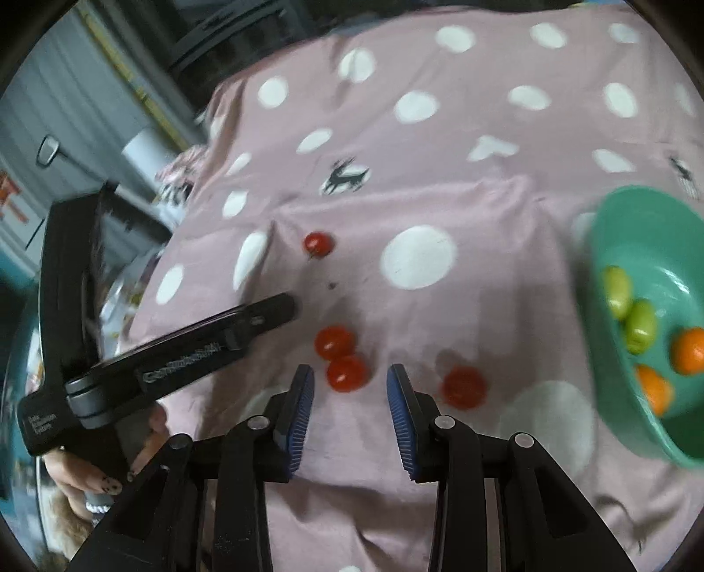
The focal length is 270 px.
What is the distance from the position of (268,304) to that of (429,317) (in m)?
0.120

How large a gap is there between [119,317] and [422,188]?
1032 millimetres

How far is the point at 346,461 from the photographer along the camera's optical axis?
16.6 centimetres

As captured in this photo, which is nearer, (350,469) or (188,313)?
(350,469)

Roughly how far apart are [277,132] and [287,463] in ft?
1.963

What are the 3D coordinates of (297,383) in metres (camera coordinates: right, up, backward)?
(-0.021, -0.031, -0.101)

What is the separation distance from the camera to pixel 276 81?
415 mm

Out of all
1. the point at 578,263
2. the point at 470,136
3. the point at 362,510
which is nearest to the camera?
the point at 362,510

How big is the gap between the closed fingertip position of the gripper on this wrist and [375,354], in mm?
76

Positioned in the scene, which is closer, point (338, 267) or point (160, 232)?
point (338, 267)

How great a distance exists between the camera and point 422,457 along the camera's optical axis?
0.067m

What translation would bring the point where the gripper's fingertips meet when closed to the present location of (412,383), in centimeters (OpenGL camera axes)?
(4.2, -2.1, -5.2)

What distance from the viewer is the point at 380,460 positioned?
15.9cm

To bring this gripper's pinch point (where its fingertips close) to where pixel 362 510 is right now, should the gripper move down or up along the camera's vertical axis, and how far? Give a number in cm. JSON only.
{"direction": "down", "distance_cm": 8.9}

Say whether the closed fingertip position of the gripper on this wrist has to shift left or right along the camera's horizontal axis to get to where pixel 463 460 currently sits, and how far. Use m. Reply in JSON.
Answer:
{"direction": "right", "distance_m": 0.029}

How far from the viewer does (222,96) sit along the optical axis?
429 millimetres

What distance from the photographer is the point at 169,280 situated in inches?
14.83

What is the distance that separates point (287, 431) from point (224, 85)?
67.5 centimetres

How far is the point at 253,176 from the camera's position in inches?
17.67

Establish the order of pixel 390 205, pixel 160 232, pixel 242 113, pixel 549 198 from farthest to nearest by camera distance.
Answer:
pixel 160 232 → pixel 242 113 → pixel 390 205 → pixel 549 198

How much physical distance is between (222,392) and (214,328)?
14.1 cm

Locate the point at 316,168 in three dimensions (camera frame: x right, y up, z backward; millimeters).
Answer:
(-53, 205, -381)

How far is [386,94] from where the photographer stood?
1.222 feet

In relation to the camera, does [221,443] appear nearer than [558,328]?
Yes

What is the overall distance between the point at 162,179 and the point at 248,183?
372 millimetres

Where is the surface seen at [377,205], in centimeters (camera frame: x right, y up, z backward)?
(2.7, 9.7, -25.9)

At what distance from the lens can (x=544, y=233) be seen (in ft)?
0.558
